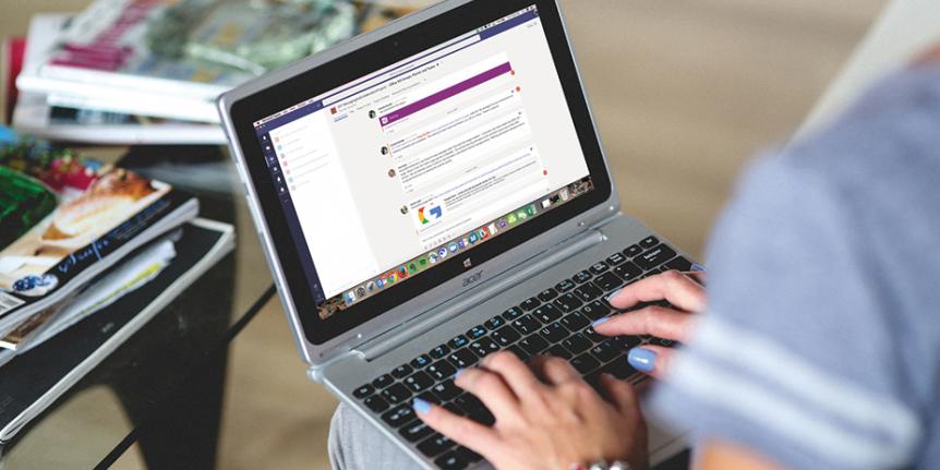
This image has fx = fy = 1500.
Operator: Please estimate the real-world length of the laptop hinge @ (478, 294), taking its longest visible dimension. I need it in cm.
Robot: Around 19.0 cm.
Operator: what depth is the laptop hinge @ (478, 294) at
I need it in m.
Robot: Around 1.048 m.
